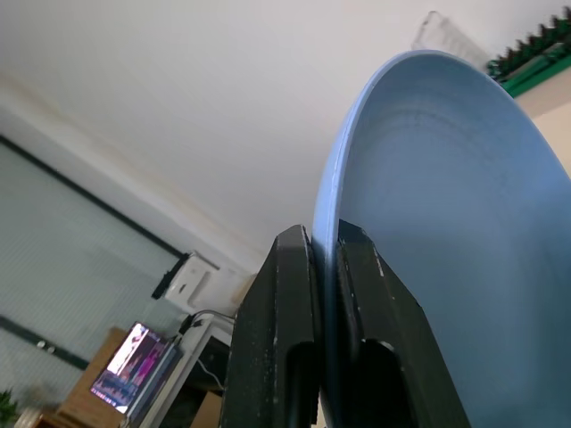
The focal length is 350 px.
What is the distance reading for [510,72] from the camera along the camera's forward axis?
0.53 m

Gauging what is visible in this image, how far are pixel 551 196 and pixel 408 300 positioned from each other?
0.556ft

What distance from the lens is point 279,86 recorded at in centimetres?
85.0

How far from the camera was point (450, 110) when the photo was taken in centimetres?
15.9

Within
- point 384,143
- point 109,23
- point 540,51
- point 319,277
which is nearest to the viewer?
point 319,277

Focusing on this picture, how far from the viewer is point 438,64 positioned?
140mm

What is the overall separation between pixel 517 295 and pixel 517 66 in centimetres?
49.8

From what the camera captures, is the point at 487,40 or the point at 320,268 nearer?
the point at 320,268

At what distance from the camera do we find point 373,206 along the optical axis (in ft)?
0.41

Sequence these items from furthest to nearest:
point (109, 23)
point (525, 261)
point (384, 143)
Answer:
point (109, 23), point (525, 261), point (384, 143)

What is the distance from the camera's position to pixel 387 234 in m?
0.13

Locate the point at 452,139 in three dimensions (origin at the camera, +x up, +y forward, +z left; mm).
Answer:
(35, 165, -80)

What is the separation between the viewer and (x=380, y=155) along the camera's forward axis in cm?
13.1

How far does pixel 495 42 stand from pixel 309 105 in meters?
0.40

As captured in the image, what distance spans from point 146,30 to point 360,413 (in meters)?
1.01

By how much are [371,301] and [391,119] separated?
9.2 centimetres

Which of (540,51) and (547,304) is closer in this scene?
(547,304)

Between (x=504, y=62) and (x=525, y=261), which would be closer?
(x=525, y=261)

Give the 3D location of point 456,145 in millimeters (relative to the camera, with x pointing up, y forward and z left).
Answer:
(33, 167, -83)

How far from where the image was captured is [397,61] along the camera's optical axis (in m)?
0.12

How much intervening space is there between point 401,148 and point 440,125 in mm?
32

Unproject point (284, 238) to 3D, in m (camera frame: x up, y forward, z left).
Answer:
(-0.005, 0.080, 0.000)

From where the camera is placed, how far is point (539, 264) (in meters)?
0.18
